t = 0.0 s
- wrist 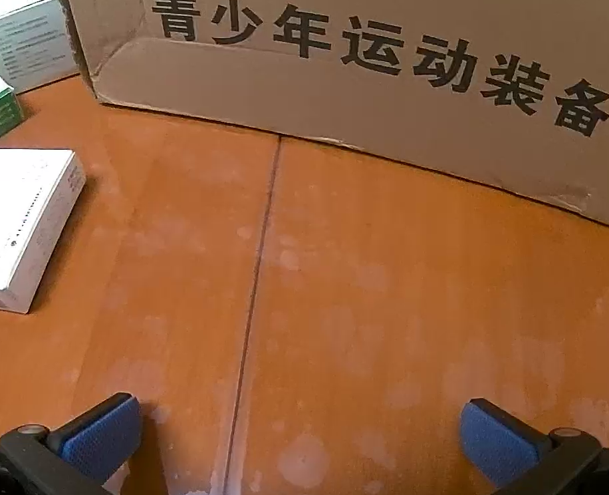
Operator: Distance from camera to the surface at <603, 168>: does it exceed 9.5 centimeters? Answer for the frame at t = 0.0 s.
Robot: yep
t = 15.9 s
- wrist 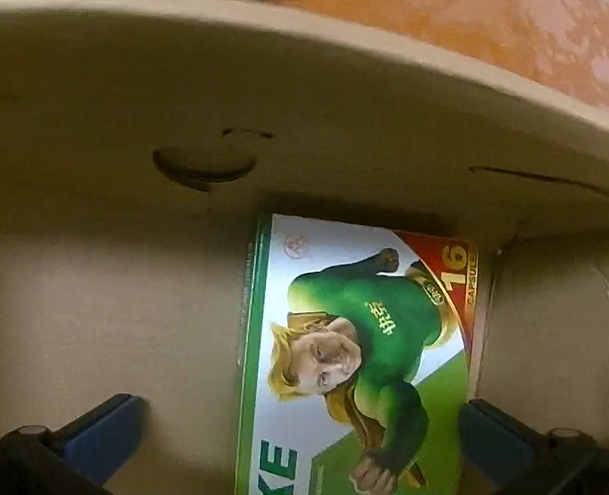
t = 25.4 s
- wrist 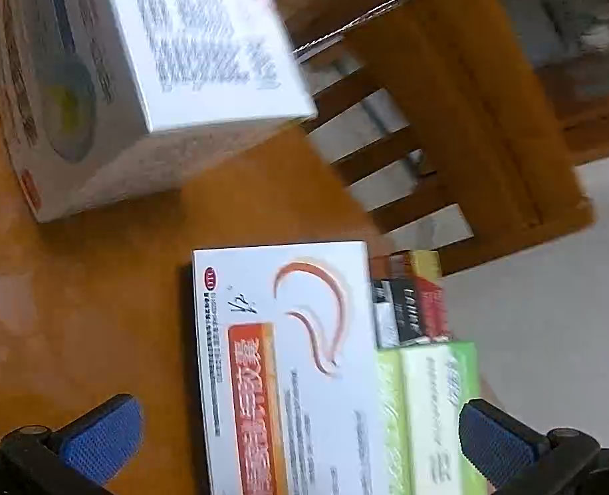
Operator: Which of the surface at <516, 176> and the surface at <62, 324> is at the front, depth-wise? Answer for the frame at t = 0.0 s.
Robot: surface at <62, 324>
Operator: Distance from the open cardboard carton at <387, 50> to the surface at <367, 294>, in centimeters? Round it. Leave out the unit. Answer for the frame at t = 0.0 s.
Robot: 9
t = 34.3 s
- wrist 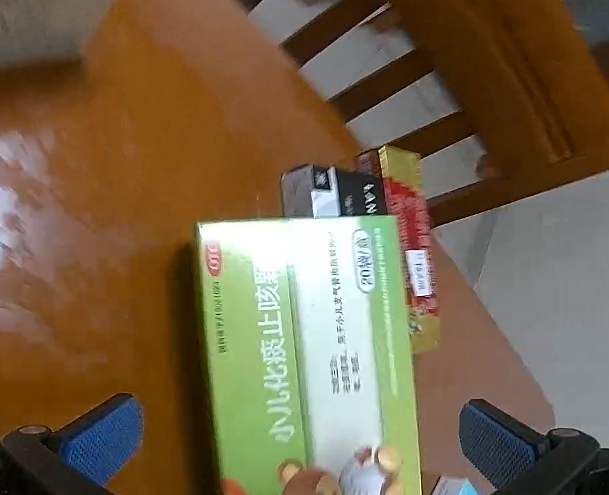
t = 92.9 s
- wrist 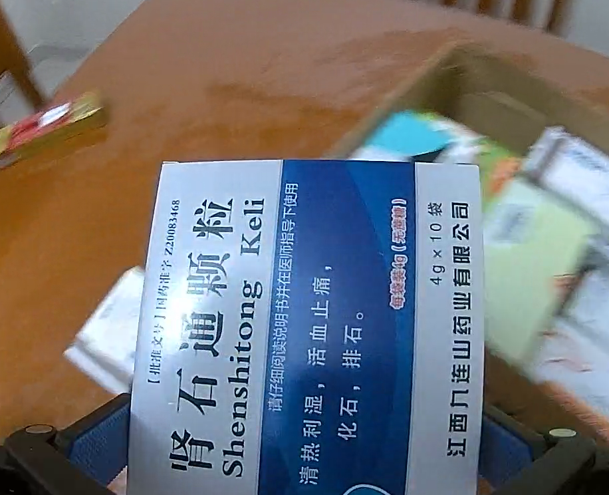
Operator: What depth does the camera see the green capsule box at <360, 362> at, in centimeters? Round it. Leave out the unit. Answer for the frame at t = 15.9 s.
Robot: 13
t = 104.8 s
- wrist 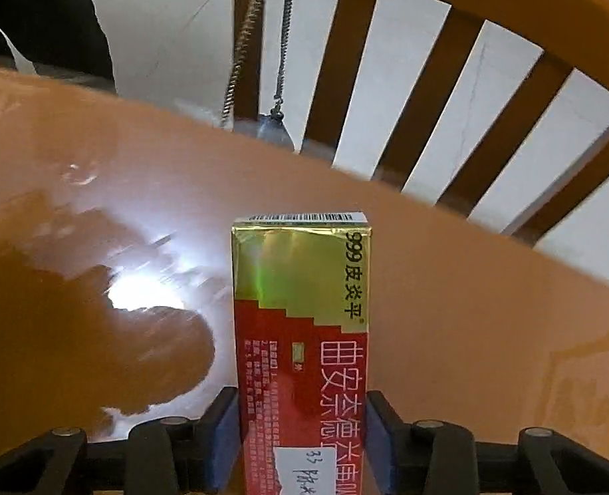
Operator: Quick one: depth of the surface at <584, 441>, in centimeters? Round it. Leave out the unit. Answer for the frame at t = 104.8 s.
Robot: 21
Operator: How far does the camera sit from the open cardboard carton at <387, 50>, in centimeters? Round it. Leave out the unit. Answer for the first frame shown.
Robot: 17
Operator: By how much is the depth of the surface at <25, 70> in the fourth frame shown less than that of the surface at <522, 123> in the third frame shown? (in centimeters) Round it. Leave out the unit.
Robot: 32
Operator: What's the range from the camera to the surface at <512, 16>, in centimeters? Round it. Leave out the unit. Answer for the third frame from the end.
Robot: 44
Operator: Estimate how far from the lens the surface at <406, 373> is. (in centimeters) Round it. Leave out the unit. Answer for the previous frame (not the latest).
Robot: 11
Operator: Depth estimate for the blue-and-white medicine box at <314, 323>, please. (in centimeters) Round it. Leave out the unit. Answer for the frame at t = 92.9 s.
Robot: 11
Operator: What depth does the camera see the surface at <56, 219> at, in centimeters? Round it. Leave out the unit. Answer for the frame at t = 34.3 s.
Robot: 18
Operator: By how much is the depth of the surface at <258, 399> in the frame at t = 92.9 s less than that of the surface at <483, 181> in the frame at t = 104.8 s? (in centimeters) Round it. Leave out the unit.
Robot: 34
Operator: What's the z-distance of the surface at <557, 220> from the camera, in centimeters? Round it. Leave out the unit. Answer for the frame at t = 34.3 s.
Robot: 151
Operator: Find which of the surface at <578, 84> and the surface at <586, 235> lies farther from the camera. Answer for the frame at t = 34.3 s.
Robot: surface at <586, 235>
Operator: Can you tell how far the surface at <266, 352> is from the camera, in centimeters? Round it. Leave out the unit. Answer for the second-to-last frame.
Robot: 11
